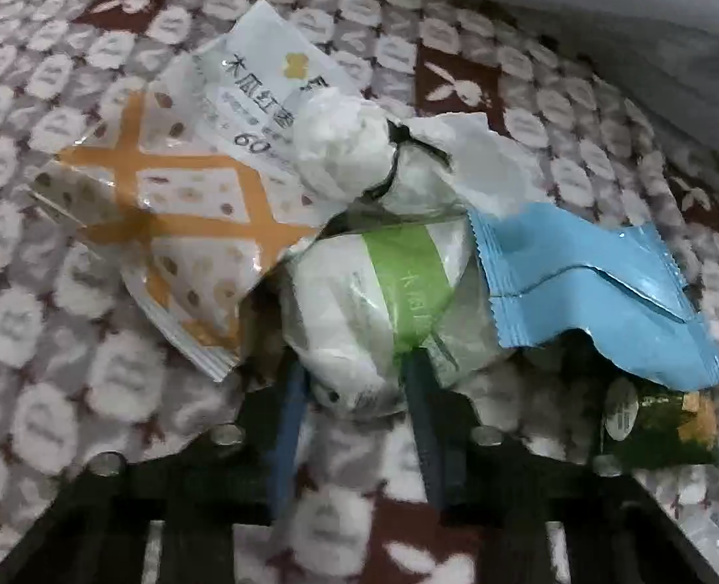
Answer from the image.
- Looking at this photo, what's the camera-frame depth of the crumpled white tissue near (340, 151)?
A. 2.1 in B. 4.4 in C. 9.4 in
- B
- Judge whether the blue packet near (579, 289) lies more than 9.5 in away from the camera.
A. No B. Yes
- A
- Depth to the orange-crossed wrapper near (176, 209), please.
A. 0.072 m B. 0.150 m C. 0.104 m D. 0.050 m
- C
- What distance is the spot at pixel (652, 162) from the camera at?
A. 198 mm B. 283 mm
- A
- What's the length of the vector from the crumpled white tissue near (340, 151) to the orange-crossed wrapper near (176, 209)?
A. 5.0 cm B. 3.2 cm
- A
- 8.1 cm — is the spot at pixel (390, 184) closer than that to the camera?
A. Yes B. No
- B
